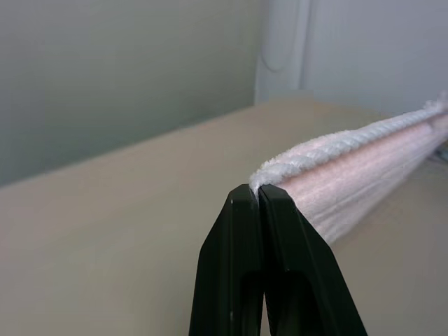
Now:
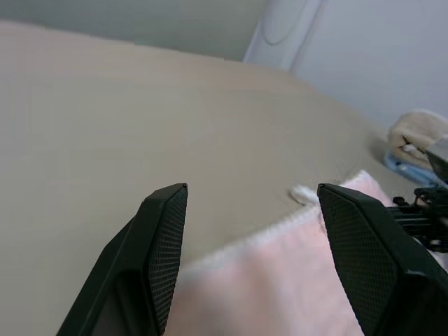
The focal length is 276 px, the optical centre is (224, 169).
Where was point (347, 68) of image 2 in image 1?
[355, 69]
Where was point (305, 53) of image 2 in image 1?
[311, 68]
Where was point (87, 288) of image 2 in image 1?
on the gripper
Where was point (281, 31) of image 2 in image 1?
[281, 56]
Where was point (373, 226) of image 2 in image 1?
on the gripper
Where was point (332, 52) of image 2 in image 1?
[335, 60]
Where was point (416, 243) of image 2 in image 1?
on the gripper
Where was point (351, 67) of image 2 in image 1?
[358, 67]
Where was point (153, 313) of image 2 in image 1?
on the gripper
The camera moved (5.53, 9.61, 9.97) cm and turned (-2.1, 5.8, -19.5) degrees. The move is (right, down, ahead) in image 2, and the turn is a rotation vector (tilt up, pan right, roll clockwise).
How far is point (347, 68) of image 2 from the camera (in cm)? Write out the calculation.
In image 1: (355, 69)
Lens distortion: small
Corrected for the turn = (355, 69) rotated by (2.1, -5.8, 19.5) degrees = (350, 106)
Disparity in y = 106 - 68 = 38 px
Pixels from centre = 106 - 169 = -63 px
Depth = (focal length * move down - pixels from centre * move ahead) / disparity = (276 * 9.61 - (-63) * 9.97) / 38 = (2652.36 - (-628.11)) / 38 = 3280.47 / 38 = 86.3 cm
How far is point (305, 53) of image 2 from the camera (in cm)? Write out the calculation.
In image 1: (311, 68)
Lens distortion: small
Corrected for the turn = (311, 68) rotated by (2.1, -5.8, 19.5) degrees = (312, 90)
Disparity in y = 90 - 53 = 37 px
Pixels from centre = 90 - 169 = -79 px
Depth = (focal length * move down - pixels from centre * move ahead) / disparity = (276 * 9.61 - (-79) * 9.97) / 37 = (2652.36 - (-787.63)) / 37 = 3439.99 / 37 = 93.0 cm
